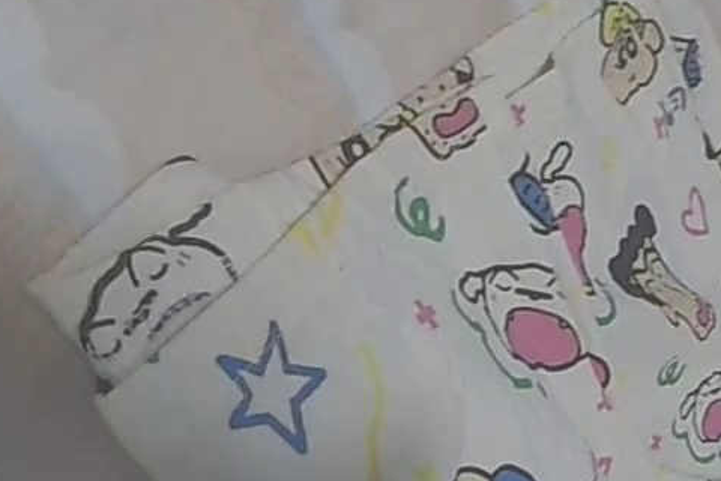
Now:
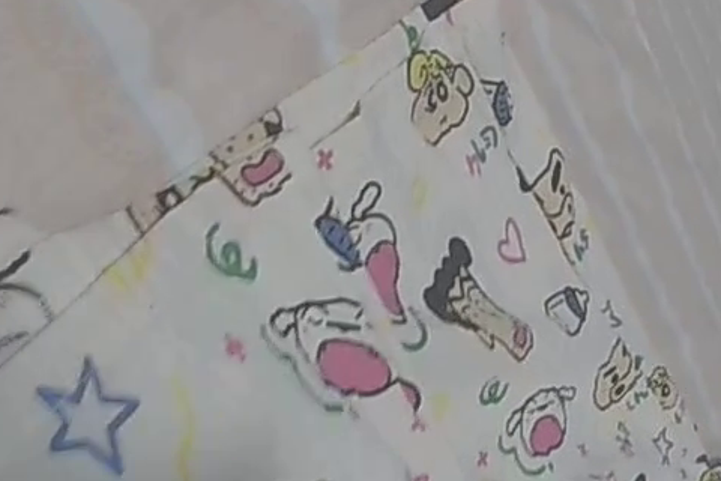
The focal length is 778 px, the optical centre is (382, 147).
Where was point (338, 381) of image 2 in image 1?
[527, 353]
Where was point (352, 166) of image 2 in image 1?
[544, 122]
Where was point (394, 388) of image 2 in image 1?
[583, 363]
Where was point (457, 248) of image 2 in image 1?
[642, 217]
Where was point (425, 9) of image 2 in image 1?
out of view
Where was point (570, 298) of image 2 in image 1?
out of view
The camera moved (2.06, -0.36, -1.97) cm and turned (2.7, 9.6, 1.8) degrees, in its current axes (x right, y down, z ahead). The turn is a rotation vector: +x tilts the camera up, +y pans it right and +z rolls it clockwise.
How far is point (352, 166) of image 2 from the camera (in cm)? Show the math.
Same point in image 1: (544, 122)
Lens distortion: small
Without the rotation = (544, 122) rotated by (-2.7, -9.6, -1.8) degrees = (411, 156)
Parallax in x = 411 - 352 = 59 px
Pixels from centre = 411 - 382 = 29 px
Depth = (focal length * move right - pixels from centre * move ahead) / parallax = (778 * 2.06 - 29 * (-1.97)) / 59 = (1602.68 - (-57.13)) / 59 = 1659.81 / 59 = 28.1 cm
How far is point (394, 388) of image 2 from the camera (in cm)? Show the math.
Same point in image 1: (583, 363)
Lens distortion: too large to triangulate
Depth: about 24.8 cm
